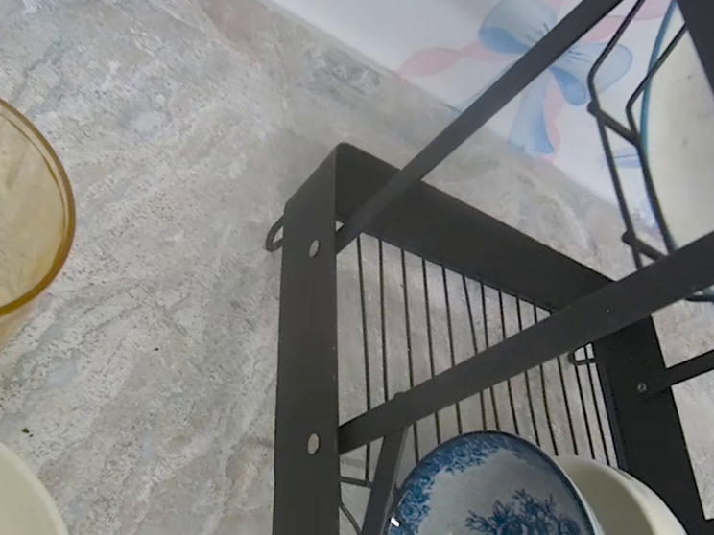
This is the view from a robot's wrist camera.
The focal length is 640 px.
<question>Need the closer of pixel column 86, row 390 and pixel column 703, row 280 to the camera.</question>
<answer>pixel column 703, row 280</answer>
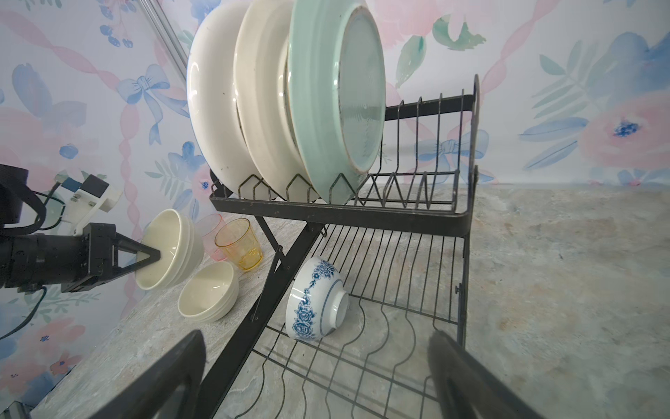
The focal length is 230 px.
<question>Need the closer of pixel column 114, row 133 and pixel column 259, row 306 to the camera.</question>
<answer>pixel column 259, row 306</answer>
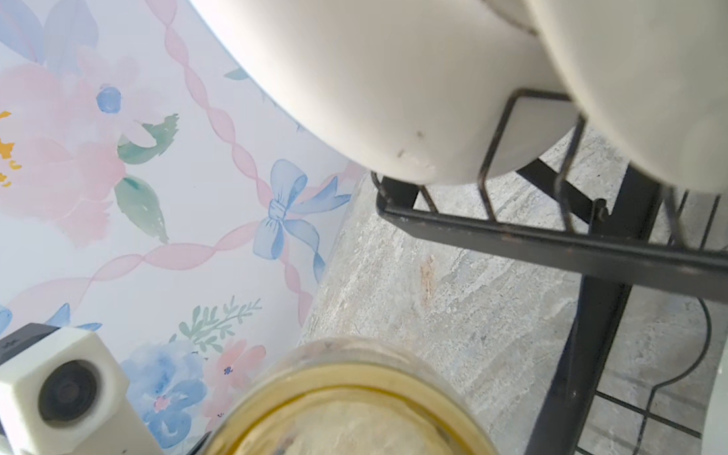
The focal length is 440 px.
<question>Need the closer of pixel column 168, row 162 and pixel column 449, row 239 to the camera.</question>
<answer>pixel column 449, row 239</answer>
